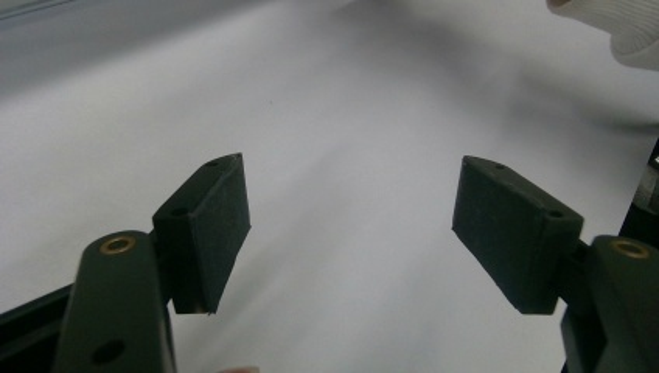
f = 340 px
[request] Say the depth of point (x=443, y=120). Round it. Reply in plain English.
[reply] From the lens, point (x=443, y=120) is about 0.22 metres away.
[request] Point (x=117, y=135) or point (x=317, y=86): which one is nearer the camera? Reply in plain English.
[reply] In the depth comparison of point (x=117, y=135) and point (x=317, y=86), the closer one is point (x=117, y=135).
[request] What depth would a depth sensor at the camera report for point (x=306, y=261)? Round it. Reply in plain English.
[reply] Point (x=306, y=261) is at a depth of 0.15 metres.
[request] Tell me how far into the scene point (x=375, y=92) sits, measured from the camera. Round it. Reply in plain English.
[reply] The camera is separated from point (x=375, y=92) by 0.21 metres.
[request] From the camera's point of view, which is nearer: point (x=339, y=258) or point (x=213, y=86)? Reply in plain English.
[reply] In the comparison between point (x=339, y=258) and point (x=213, y=86), the closer to the camera is point (x=339, y=258).
[request] Determine the distance from point (x=375, y=92) to point (x=443, y=120). Round it. Reply in plain English.
[reply] The distance of point (x=375, y=92) from point (x=443, y=120) is about 0.05 metres.
[request] how far point (x=213, y=86) from point (x=317, y=86)
Round it. Reply in plain English.
[reply] The distance of point (x=213, y=86) from point (x=317, y=86) is about 0.06 metres.
